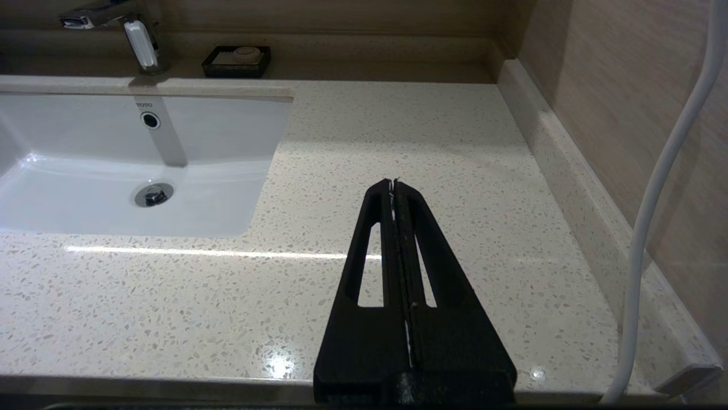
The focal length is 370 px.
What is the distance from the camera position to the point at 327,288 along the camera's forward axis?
0.987 feet

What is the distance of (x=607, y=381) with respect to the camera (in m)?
0.255

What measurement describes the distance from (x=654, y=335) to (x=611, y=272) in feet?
0.189

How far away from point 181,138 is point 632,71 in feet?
2.066

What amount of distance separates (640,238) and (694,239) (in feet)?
0.108

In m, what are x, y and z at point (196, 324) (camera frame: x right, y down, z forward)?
(-0.130, 0.090, 0.279)

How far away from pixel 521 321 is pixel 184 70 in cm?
62.6

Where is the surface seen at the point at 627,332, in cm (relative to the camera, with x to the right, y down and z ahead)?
(18.9, 9.1, 26.1)

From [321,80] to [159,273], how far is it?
0.395m

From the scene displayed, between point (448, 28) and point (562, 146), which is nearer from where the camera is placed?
point (562, 146)

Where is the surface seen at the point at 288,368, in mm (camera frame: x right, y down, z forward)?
(-55, 113, 256)

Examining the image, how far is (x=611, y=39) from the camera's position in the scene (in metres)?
0.330

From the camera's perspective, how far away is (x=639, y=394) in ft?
0.819

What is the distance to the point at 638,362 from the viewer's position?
0.874 ft

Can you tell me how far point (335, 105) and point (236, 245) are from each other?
27.6cm

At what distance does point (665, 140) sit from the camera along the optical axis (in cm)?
27.3

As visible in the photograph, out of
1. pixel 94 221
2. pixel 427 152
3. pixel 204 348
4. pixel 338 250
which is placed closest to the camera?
pixel 204 348

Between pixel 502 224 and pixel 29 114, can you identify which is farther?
pixel 29 114

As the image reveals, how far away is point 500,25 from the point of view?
1.997 ft

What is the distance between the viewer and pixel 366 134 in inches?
18.55

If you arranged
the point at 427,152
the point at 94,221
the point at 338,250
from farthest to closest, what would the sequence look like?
the point at 94,221, the point at 427,152, the point at 338,250

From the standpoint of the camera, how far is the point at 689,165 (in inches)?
9.91

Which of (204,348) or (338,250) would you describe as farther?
(338,250)
